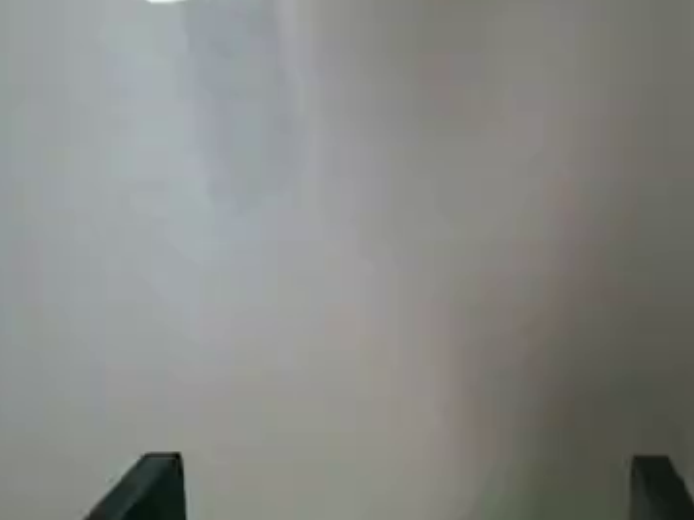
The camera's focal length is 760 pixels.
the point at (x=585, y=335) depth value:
618 millimeters
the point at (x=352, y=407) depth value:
639 millimeters
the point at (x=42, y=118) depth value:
538 millimeters
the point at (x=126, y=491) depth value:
136 millimeters
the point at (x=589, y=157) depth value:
557 millimeters
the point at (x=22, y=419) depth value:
633 millimeters
